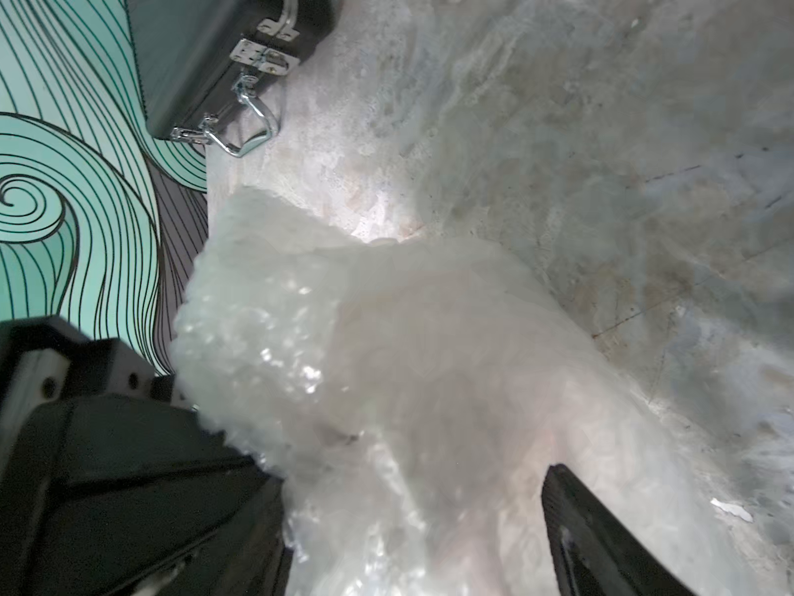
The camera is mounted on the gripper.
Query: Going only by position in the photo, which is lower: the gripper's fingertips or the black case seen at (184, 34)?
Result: the gripper's fingertips
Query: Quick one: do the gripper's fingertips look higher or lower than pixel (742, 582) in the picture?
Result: higher
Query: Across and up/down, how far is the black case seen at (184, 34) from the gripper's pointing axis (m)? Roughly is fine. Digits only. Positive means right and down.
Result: (-0.18, -0.14)
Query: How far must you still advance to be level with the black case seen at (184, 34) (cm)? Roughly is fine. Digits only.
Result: 25
